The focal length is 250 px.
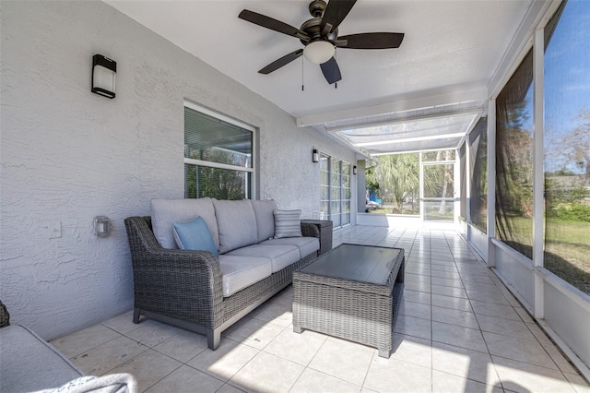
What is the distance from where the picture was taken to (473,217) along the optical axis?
18.2 feet

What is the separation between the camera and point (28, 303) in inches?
70.5

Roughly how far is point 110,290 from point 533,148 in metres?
4.08

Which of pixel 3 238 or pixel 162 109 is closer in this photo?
pixel 3 238

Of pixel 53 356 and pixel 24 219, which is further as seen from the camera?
pixel 24 219

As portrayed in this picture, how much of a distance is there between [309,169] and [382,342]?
4.56 m

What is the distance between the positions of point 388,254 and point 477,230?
358cm

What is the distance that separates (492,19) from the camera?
2.47 meters

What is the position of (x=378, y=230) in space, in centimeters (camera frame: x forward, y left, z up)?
(827, -275, -111)

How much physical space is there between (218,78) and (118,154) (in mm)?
1728

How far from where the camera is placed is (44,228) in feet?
6.13

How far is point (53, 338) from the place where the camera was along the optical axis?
1.92 m

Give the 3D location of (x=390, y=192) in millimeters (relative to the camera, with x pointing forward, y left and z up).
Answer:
(9836, -3734, 162)

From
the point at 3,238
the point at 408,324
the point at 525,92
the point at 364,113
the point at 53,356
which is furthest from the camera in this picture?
the point at 364,113

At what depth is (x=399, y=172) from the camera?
968 cm

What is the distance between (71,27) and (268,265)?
8.38ft

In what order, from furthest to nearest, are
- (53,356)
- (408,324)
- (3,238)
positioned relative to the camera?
(408,324), (3,238), (53,356)

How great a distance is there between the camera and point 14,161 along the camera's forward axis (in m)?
1.73

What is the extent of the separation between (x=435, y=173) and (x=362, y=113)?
5.51 meters

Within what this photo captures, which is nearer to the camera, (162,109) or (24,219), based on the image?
(24,219)

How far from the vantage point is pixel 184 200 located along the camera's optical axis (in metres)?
2.48

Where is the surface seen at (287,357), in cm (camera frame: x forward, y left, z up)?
(174, 5, -111)

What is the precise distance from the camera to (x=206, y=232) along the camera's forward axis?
2.35 meters
